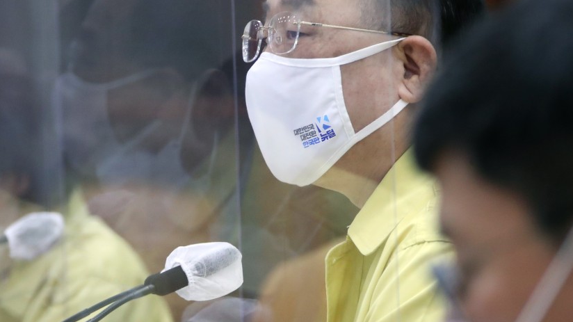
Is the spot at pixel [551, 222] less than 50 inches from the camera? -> Yes.
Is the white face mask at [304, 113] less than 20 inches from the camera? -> No.
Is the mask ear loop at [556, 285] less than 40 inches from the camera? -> Yes.
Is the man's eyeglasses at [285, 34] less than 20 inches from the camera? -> No.
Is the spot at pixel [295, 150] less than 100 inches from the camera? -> Yes.
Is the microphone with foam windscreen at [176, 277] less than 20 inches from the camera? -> No.
